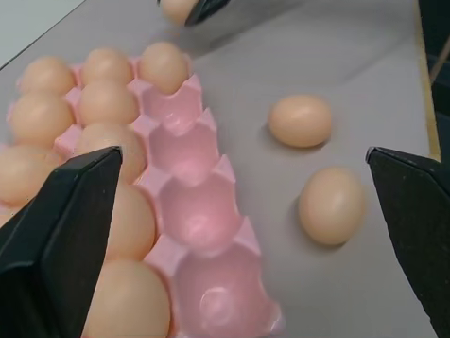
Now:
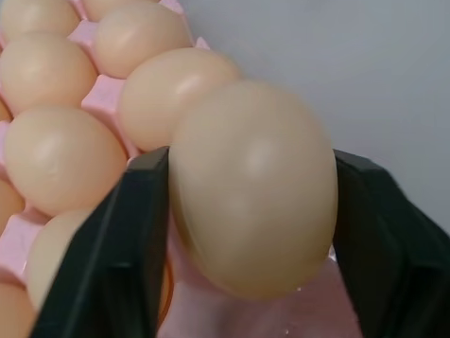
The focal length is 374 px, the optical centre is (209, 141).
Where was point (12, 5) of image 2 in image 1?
[95, 57]
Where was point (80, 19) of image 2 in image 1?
[133, 76]
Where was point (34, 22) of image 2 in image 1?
[106, 71]
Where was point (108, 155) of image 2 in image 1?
[135, 159]
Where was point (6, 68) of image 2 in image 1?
[86, 94]
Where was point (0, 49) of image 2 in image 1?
[75, 81]
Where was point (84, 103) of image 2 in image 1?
[129, 126]
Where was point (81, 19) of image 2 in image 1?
[134, 77]
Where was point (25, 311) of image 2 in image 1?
hidden
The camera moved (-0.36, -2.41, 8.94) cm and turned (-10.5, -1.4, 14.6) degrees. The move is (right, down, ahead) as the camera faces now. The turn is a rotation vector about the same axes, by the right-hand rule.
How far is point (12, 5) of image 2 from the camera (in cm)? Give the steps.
Same point in image 1: (95, 57)
Lens distortion: small
With the camera's turn undone = (95, 57) rotated by (10.5, 1.4, -14.6) degrees = (72, 16)
Parallax in x = 72 - 12 = 60 px
Pixels from centre = 72 - 209 = -137 px
Depth = (focal length · move right - pixels from centre · move ahead) / parallax = (374 · (-0.36) - (-137) · 8.94) / 60 = (-134.64 - (-1224.78)) / 60 = 1090.14 / 60 = 18.2 cm
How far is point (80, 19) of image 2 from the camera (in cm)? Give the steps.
Same point in image 1: (133, 76)
Lens distortion: small
With the camera's turn undone = (133, 76) rotated by (10.5, 1.4, -14.6) degrees = (116, 25)
Parallax in x = 116 - 80 = 36 px
Pixels from centre = 116 - 209 = -93 px
Depth = (focal length · move right - pixels from centre · move ahead) / parallax = (374 · (-0.36) - (-93) · 8.94) / 36 = (-134.64 - (-831.42)) / 36 = 696.78 / 36 = 19.4 cm
